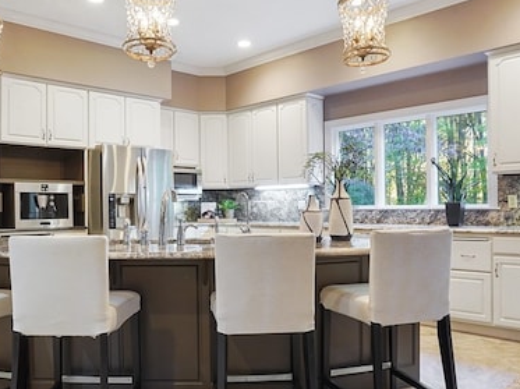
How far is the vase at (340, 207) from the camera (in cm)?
299.4
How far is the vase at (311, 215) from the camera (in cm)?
293.2
